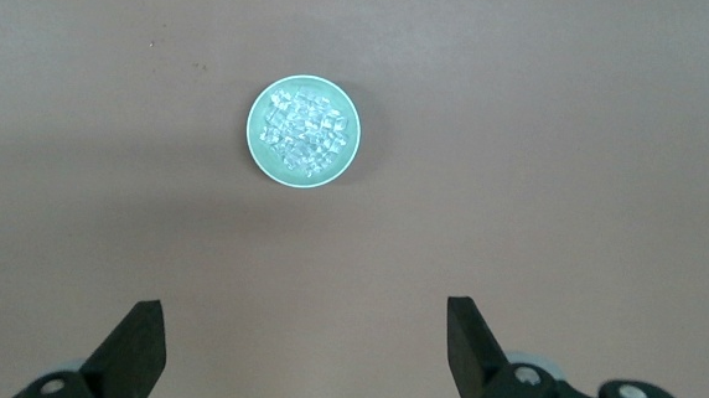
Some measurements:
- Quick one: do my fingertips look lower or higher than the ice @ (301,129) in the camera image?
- lower
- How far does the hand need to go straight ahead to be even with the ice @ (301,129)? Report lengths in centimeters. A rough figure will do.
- 44 cm
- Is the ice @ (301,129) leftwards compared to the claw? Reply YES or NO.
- YES
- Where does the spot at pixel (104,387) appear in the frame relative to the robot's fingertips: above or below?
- below
